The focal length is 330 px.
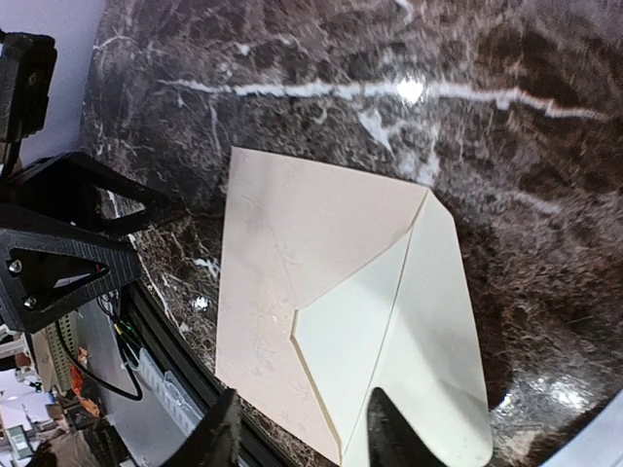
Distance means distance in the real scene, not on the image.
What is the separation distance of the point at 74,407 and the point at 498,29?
10.972 ft

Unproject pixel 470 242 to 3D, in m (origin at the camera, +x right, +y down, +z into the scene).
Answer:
(0.060, 0.003, 0.108)

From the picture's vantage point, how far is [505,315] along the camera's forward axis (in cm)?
10.2

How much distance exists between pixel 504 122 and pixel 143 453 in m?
0.636

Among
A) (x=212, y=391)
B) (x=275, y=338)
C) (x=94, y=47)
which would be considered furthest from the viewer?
(x=94, y=47)

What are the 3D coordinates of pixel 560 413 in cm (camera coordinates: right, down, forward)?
(9.7, 6.8, 8.7)

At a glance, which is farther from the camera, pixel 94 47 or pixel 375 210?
pixel 94 47

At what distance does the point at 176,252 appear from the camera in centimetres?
23.7

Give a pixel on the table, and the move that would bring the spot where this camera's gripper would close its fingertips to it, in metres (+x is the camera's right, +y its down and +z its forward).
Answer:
(409, 89), offset (0.040, -0.106, 0.020)

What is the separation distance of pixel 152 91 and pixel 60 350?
0.659m

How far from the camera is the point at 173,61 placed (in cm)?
21.5

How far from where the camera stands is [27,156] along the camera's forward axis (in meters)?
0.388

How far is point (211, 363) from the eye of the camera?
229 millimetres

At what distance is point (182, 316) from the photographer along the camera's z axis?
247 millimetres

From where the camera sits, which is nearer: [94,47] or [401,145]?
[401,145]

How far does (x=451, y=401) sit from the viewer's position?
0.117 meters

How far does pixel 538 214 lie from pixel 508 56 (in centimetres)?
5.5

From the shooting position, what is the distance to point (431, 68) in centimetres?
10.7
